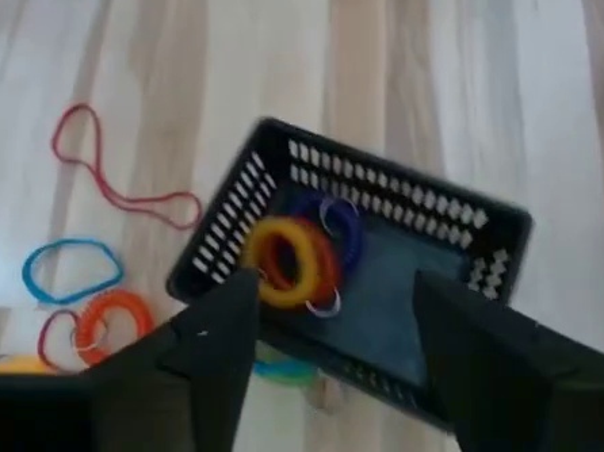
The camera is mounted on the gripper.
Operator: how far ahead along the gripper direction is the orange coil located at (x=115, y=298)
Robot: Around 0.150 meters to go.
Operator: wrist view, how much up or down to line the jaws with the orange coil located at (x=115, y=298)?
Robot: Roughly 0.098 meters down.
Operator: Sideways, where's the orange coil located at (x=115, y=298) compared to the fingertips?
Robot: Maybe 0.128 meters left.
